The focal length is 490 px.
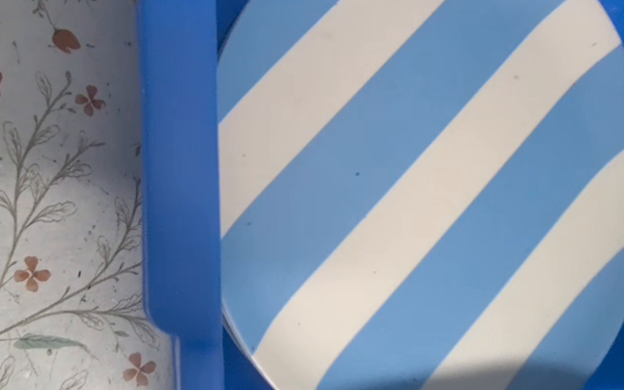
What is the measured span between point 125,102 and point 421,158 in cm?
12.7

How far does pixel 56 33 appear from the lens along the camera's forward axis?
199 mm

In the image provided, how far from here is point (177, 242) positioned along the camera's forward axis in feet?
0.403

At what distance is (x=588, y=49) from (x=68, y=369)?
0.260 m

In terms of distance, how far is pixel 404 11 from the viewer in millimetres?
216

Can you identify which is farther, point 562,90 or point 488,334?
point 562,90

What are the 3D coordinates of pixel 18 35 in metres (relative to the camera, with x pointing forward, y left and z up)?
(0.192, 0.125, 0.065)

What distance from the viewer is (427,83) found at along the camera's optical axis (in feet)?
0.728

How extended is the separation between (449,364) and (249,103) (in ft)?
0.419

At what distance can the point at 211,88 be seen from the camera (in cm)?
12.9

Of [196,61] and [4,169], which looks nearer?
[196,61]

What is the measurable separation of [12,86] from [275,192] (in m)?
0.121

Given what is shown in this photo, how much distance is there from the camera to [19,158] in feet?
0.619

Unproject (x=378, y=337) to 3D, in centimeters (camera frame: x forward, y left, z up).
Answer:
(20.4, -2.3, -5.3)

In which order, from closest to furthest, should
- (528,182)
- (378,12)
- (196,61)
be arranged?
(196,61) < (378,12) < (528,182)

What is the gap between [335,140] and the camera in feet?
0.660

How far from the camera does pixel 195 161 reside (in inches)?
4.97

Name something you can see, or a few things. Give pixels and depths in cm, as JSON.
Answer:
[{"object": "blue-white striped plate", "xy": [431, 174], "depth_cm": 22.1}]
